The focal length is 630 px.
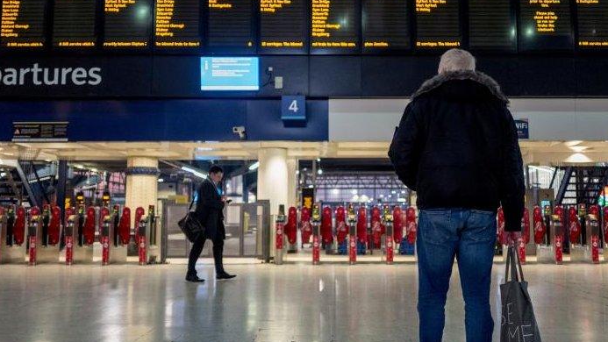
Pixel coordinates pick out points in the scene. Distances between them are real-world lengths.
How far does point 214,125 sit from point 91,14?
292cm

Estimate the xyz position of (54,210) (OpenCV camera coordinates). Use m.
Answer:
(-5.07, 0.81, 13.08)

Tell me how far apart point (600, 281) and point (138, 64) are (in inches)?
326

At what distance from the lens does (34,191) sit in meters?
25.5

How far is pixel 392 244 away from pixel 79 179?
22.9 metres

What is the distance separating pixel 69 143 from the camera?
38.9 ft

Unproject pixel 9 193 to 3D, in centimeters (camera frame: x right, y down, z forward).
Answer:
(-1108, 83, 2417)

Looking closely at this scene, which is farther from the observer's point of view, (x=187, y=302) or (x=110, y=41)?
(x=110, y=41)

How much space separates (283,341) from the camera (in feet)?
14.1

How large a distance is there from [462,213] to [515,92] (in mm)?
8663

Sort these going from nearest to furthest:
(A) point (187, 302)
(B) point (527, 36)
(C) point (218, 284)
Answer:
(A) point (187, 302) < (C) point (218, 284) < (B) point (527, 36)

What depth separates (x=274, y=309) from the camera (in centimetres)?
590

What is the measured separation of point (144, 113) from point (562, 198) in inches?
629

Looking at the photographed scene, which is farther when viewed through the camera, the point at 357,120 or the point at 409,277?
the point at 357,120

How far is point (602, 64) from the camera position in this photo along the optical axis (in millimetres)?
11021

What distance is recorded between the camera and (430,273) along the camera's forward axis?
3.15 m

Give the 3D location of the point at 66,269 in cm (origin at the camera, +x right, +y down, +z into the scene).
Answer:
(-416, 172, 1127)

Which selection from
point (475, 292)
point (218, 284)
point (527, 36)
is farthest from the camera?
point (527, 36)

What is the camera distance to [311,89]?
11.2 m

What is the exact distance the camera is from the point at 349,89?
1118 centimetres

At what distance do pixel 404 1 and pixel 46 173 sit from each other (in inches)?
860

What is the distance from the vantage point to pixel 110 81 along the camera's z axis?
11.4 metres

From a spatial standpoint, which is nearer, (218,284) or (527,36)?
(218,284)
